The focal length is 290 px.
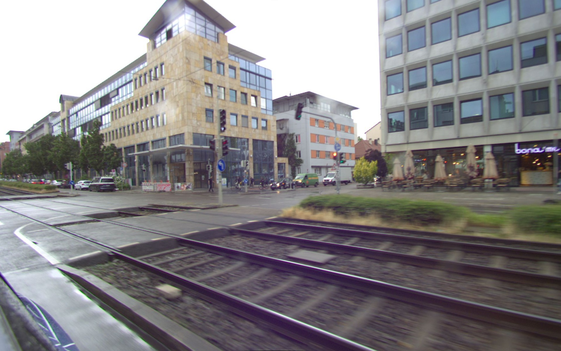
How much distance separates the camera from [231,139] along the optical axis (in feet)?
140

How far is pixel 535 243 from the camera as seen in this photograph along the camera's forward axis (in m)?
5.71

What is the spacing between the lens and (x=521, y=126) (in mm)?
20239

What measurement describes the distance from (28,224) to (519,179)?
28.1m

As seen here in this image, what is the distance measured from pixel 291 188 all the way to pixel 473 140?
18207mm

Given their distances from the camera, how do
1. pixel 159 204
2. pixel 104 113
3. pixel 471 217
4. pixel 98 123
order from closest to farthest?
1. pixel 471 217
2. pixel 159 204
3. pixel 98 123
4. pixel 104 113

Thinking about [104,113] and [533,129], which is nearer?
[533,129]

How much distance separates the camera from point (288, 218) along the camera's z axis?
9795 millimetres

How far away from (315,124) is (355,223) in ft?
169

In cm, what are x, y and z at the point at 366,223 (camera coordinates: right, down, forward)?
(256, 135, 825)

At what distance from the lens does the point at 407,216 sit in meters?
7.77

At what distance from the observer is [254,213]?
11.5 m

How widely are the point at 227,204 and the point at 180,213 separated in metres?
4.59

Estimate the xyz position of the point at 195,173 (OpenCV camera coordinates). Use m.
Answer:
(-11.57, -0.16, 41.90)

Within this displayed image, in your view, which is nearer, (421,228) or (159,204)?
(421,228)

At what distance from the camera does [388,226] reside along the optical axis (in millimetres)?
7948

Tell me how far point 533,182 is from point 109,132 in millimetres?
59114

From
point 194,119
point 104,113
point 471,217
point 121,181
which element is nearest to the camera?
point 471,217

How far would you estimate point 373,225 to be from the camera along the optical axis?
804 centimetres

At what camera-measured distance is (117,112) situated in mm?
50073

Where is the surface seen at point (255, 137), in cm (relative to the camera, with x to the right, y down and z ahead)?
(-320, -551, 4457)

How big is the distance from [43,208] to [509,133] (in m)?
30.4
